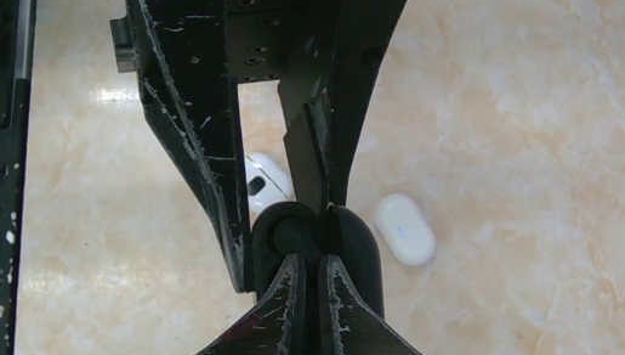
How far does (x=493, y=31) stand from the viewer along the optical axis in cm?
52.8

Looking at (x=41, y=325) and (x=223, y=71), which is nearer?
(x=223, y=71)

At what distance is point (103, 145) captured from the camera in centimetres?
48.2

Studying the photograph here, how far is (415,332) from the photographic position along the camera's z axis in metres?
0.458

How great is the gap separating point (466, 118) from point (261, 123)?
0.197m

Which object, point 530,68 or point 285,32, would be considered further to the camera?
point 530,68

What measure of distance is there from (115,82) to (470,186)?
0.345 meters

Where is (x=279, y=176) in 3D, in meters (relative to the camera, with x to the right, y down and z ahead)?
(-0.028, 0.000, 0.462)

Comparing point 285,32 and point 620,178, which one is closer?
point 285,32

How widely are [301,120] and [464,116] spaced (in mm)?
360

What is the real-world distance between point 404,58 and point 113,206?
30.5cm

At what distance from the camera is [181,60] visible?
0.135m

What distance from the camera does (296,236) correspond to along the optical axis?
0.160 metres

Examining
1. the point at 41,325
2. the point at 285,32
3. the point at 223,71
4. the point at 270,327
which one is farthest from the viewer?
the point at 41,325

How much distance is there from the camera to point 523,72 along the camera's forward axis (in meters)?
0.520

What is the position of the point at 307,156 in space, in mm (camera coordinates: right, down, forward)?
(-1, -7, 181)

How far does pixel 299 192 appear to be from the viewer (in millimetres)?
193

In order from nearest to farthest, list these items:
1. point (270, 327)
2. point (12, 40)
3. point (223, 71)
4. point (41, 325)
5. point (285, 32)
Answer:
point (270, 327) → point (223, 71) → point (285, 32) → point (41, 325) → point (12, 40)

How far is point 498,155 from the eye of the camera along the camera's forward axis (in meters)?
0.499

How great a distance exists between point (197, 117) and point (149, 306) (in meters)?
0.349

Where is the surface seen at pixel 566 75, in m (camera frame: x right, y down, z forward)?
(0.256, -0.102, 0.521)

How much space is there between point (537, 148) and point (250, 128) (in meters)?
0.276

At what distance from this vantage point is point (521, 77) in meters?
0.518
